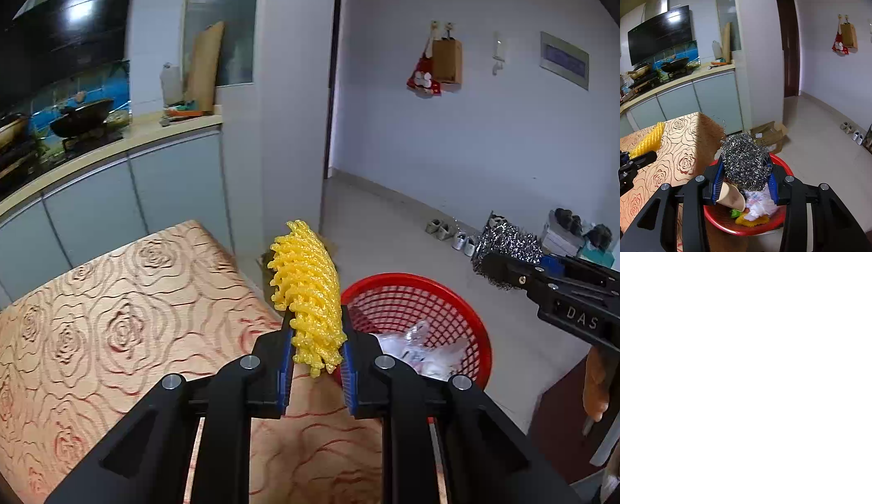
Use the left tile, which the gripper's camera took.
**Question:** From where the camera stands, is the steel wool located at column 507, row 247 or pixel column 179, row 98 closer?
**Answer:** the steel wool located at column 507, row 247

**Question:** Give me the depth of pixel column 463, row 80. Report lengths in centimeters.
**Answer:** 119.3 cm

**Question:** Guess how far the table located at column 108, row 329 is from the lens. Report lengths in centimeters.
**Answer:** 22.1 cm

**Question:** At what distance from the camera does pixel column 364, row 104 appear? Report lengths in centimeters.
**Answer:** 184.7 cm

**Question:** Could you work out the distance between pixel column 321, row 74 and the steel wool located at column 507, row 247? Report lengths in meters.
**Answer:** 0.903 m

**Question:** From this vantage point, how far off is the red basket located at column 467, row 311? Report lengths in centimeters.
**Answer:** 28.5 cm

